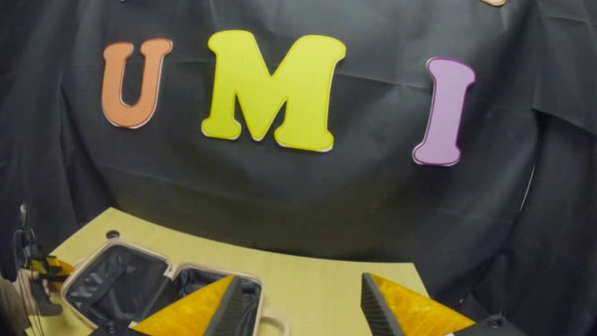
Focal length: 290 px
Question: In this photo, does the spot at pixel (260,76) lie less than 40 centimetres from the point the shot was taken from? (Y/N)
Answer: N

Question: The spot at pixel (389,146) is how far from the camera? [centimeters] Roughly is fine. Spell it out.
Answer: seventy-two centimetres

Question: Camera-wise, the suitcase seen at (123,282) or the spot at pixel (318,118), which is closer?
Answer: the suitcase seen at (123,282)

Question: What depth would a depth sensor at the camera report for the spot at pixel (250,297)? [centimeters] Roughly is fine. Spell it out.
Answer: fifty-nine centimetres

Question: The suitcase seen at (123,282) to the spot at pixel (75,78), how far? [centimeters] Roughly is fine. Spell it out.
Answer: seventy-eight centimetres

